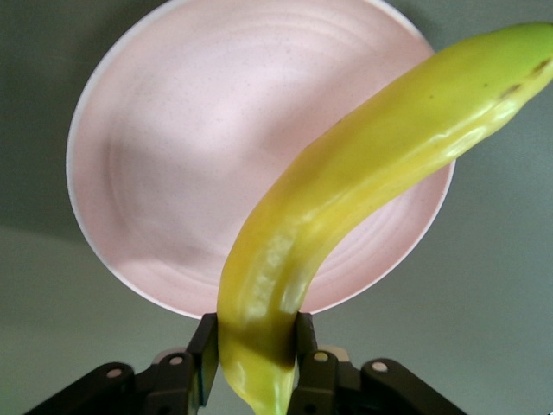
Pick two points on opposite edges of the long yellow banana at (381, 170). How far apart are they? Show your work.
Real span ≈ 17.2 cm
Edges: (223, 369), (491, 33)
Span in pixels = √((491 - 223)² + (369 - 33)²) = 430 px
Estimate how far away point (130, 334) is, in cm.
24.2
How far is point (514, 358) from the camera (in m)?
0.38
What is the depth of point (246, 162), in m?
0.18
